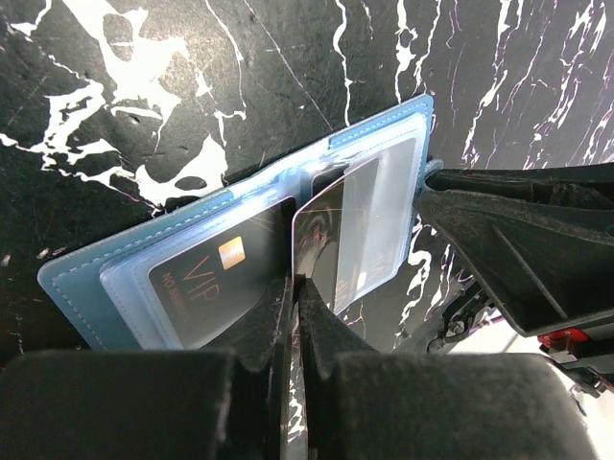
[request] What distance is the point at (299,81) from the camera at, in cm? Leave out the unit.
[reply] 11.9
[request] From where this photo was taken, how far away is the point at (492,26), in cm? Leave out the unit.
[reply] 16.6
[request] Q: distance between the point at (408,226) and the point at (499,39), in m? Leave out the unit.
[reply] 0.098
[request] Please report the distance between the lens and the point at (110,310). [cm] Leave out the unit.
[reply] 11.2
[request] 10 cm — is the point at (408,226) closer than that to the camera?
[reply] No
